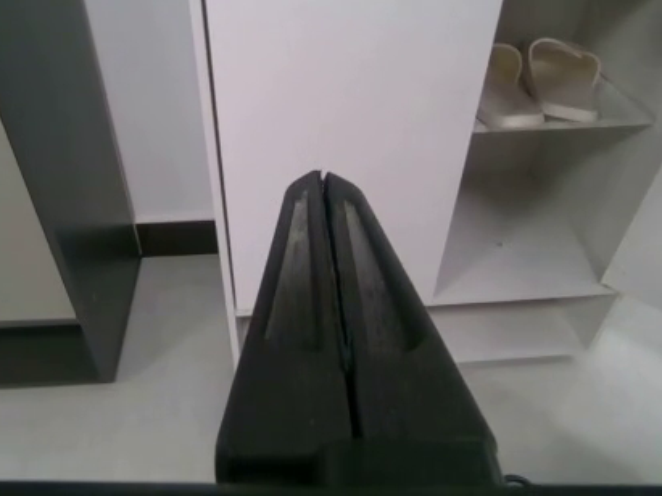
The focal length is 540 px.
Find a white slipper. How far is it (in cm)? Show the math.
Pixel: (562, 68)
Edge pixels: (525, 78), (596, 81)
Size in the image = sqrt((596 - 525)^2 + (81 - 78)^2) = 71 px
Actual size: about 8.3 cm
Depth = focal length * actual size / size in the image = 540 * 8.3 / 71 = 63.1 cm
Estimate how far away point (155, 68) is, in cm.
73.9
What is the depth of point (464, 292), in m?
0.69
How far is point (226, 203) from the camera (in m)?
0.55
